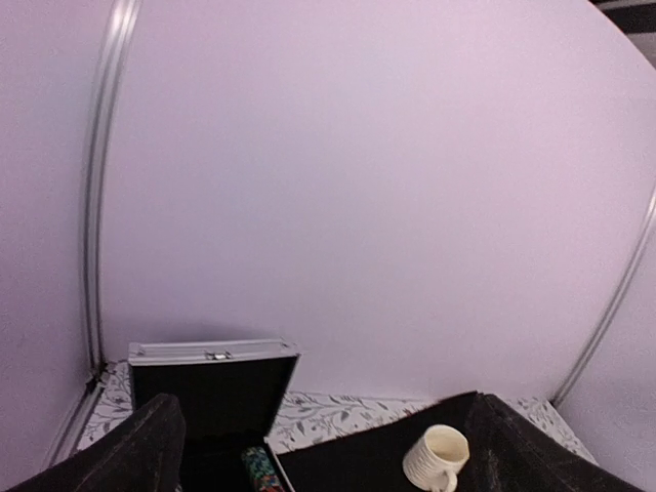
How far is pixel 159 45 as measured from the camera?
1.351 ft

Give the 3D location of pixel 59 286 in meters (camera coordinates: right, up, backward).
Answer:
(-0.398, -0.067, -0.417)

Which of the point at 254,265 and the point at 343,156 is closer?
the point at 343,156

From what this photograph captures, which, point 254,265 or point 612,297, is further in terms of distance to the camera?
point 612,297

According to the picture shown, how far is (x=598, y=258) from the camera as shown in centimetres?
66.2

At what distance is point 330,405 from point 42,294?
1.803 ft

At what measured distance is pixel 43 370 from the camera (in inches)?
14.77

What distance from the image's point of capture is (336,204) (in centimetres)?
53.6

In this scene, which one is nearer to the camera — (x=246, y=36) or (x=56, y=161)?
(x=56, y=161)

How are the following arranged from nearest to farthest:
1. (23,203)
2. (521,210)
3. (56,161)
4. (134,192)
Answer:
(23,203) < (56,161) < (134,192) < (521,210)

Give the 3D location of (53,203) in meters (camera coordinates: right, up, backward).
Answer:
(-0.358, 0.050, -0.364)

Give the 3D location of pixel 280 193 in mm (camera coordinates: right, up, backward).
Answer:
(-67, 73, -519)

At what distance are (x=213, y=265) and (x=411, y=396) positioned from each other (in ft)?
1.678

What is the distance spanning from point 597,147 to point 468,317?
0.458 meters

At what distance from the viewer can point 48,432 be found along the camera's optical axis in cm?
37.1

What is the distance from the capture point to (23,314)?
0.322 meters

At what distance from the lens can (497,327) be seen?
2.226ft

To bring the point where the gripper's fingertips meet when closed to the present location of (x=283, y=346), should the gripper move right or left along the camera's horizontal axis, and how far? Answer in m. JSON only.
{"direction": "left", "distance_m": 0.051}

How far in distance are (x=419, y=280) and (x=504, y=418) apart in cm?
54.6

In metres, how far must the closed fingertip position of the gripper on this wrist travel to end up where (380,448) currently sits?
0.581

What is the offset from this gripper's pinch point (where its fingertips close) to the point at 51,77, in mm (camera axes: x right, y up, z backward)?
(-308, 237, -186)

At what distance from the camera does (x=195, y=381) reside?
14.61 inches

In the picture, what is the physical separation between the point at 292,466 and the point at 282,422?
0.323ft

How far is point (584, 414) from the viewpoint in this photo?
71.0 centimetres

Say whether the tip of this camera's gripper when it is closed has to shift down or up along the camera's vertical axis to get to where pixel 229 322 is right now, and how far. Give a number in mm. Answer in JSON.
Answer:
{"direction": "down", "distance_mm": 89}

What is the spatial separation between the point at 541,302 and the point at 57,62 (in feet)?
3.110

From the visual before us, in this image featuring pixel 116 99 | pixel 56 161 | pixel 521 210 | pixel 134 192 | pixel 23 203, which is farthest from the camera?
pixel 521 210
